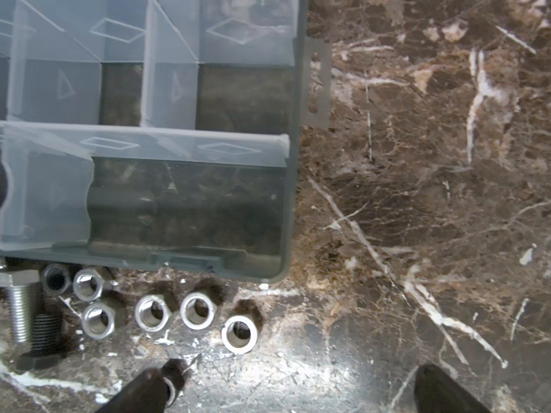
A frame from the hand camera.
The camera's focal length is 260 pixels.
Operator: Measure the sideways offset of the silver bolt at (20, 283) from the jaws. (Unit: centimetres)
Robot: 18.0 cm left
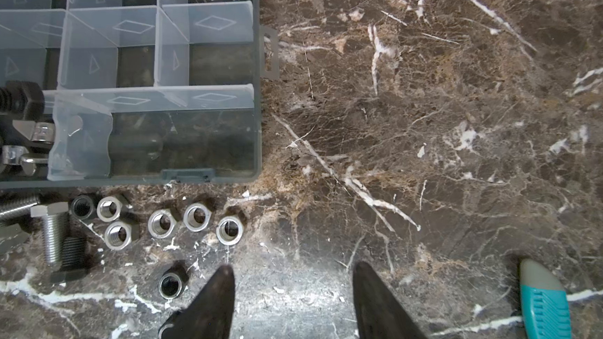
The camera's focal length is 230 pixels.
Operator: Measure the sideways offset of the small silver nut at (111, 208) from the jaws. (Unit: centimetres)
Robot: 17.1 cm left
